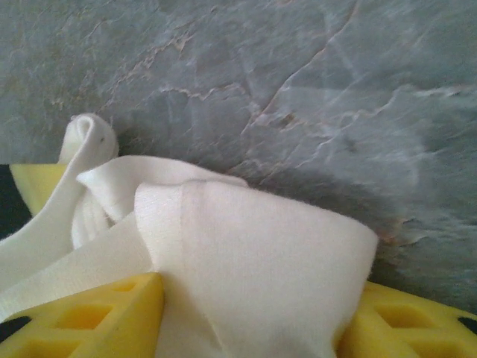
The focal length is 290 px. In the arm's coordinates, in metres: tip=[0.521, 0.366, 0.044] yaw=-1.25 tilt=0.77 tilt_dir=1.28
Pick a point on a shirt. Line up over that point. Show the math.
Shirt: pixel (253, 239)
Going straight down, the gripper lands at: (242, 286)
Gap right in the picture ≈ 0.013 m
Gap up in the picture ≈ 0.019 m
Picture right, in the arm's axes = (cos(yaw), sin(yaw)) = (cos(-1.25), sin(-1.25)) = (0.315, -0.949)
Picture up, in the arm's axes = (-sin(yaw), cos(yaw)) = (0.949, 0.315)
Move = gap right * picture right + gap up * picture up = 0.013 * (0.315, -0.949) + 0.019 * (0.949, 0.315) = (0.022, -0.006) m
Target = tip + move = (0.521, 0.366) + (0.022, -0.006) = (0.543, 0.360) m
Length of the move = sqrt(0.022^2 + (-0.006)^2) = 0.023 m
Lined up before moving (within 0.02 m)? 0.023 >= 0.02, so no
